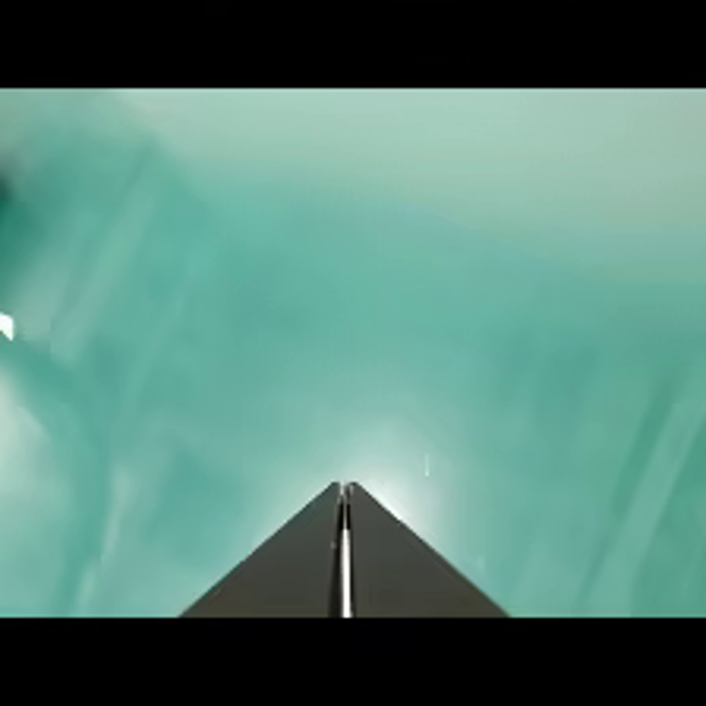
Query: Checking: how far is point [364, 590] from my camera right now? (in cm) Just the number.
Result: 12.3
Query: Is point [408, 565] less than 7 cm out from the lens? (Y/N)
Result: N
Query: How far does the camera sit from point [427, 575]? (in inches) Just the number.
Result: 4.6
